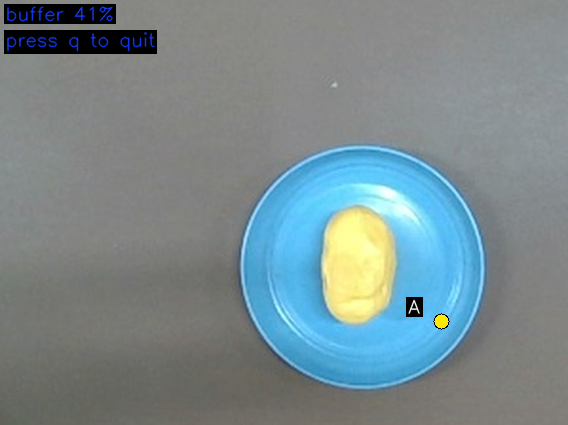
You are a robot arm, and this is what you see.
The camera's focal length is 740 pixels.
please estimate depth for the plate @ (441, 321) 0.604 metres
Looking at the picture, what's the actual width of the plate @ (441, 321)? 0.199 metres
